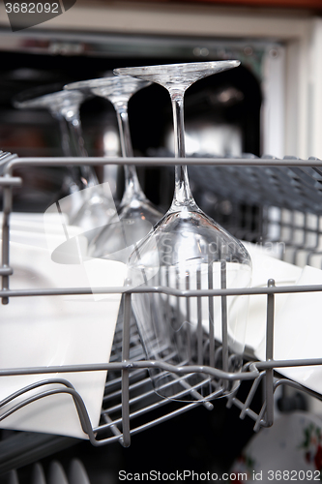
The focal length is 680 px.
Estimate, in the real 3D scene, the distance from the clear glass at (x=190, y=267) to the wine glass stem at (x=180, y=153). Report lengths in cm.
Close to 7.2 cm.
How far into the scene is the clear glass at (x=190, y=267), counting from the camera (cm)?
42.0 cm, roughly.
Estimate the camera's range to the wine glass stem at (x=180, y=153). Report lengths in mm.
I'd say 426 mm.
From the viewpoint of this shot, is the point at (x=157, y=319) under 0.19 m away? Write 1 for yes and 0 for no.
0
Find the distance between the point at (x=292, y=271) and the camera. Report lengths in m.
0.511 m, roughly.
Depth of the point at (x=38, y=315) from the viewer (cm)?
Roughly 42.7 cm.
